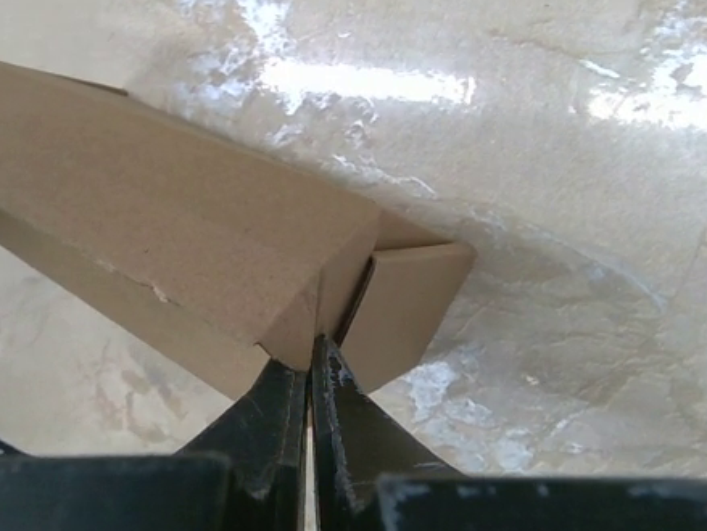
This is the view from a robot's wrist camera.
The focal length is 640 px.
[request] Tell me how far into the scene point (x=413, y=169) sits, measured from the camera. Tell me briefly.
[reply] The camera is separated from point (x=413, y=169) by 23.4 centimetres.
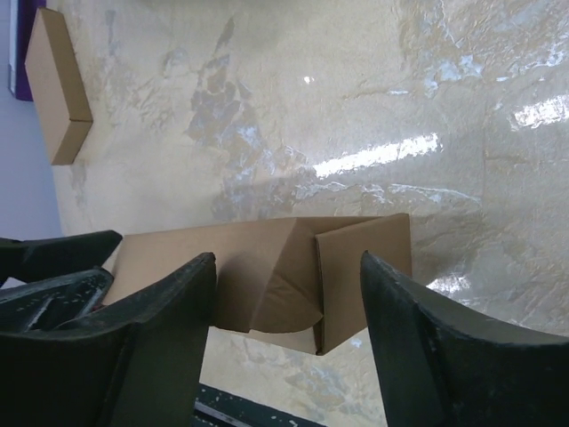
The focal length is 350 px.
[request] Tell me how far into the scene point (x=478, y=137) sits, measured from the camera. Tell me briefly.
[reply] The camera is separated from point (x=478, y=137) by 17.7 centimetres.
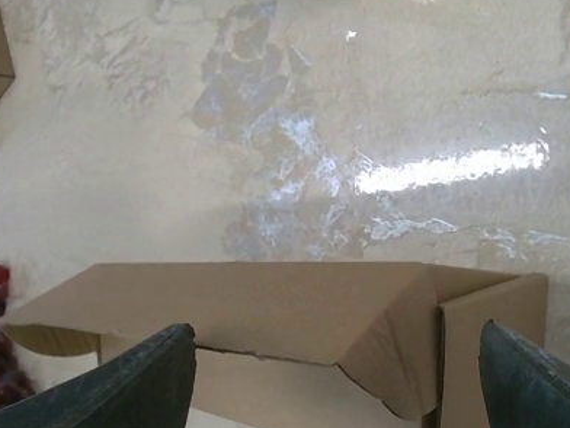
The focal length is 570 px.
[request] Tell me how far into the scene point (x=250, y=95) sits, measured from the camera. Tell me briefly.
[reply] The camera is separated from point (x=250, y=95) by 33.4 centimetres.
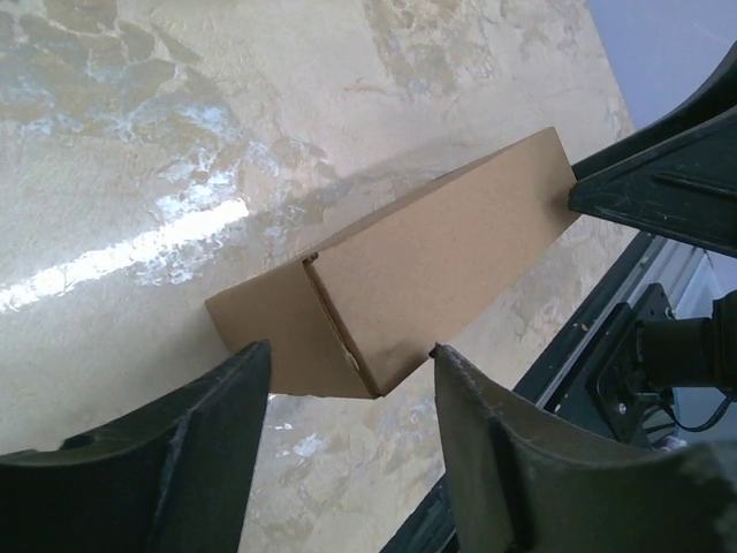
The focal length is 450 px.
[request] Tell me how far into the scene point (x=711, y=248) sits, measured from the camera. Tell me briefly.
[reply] The camera is separated from point (x=711, y=248) by 19.1 centimetres.
